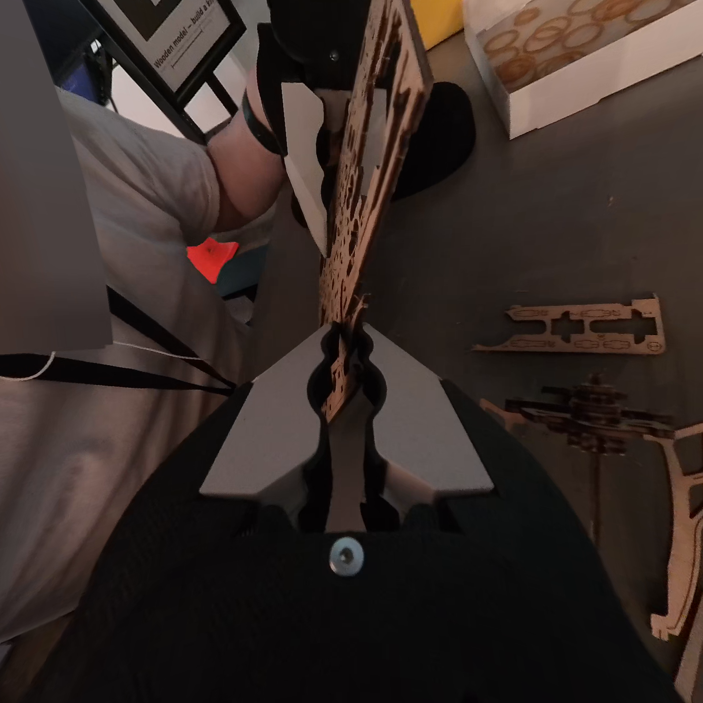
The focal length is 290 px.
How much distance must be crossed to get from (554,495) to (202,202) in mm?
417

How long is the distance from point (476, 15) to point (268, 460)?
0.451 m

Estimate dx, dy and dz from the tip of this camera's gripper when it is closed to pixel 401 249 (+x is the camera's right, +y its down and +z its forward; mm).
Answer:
(42, -69, 84)

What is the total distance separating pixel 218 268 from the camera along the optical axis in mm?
1727

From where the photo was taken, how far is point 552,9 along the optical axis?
0.270 metres

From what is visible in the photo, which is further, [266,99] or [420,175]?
[420,175]

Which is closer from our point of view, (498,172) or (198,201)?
(498,172)

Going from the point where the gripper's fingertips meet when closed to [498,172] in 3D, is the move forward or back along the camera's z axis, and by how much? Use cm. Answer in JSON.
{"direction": "forward", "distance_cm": 7.2}

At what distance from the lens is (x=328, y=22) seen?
0.570 ft

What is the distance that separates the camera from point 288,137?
0.182m

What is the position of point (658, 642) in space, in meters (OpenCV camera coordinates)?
(0.110, 0.104, 0.105)

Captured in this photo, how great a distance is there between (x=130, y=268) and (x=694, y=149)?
391 mm

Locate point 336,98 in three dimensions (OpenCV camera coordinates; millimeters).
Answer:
(-10, -167, 194)

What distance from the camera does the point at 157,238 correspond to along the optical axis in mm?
285

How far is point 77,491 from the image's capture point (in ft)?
0.667

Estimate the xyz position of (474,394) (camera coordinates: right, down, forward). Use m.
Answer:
(0.070, 0.025, 0.168)

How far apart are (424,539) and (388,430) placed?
3.0 centimetres

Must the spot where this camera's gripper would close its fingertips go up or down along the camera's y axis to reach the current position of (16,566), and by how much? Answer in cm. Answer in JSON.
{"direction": "down", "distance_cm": 14.7}

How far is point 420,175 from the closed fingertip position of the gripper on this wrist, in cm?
17.6

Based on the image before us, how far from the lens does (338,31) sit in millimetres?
175

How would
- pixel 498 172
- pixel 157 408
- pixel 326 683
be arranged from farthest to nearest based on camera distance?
pixel 157 408 → pixel 498 172 → pixel 326 683

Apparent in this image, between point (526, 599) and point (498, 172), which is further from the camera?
point (498, 172)

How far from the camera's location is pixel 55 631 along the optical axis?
1.210 meters

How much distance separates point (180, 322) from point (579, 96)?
361mm

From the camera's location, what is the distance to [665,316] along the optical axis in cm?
14.3

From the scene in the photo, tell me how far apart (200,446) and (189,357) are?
217 mm

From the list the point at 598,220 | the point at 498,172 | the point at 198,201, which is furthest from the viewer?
the point at 198,201
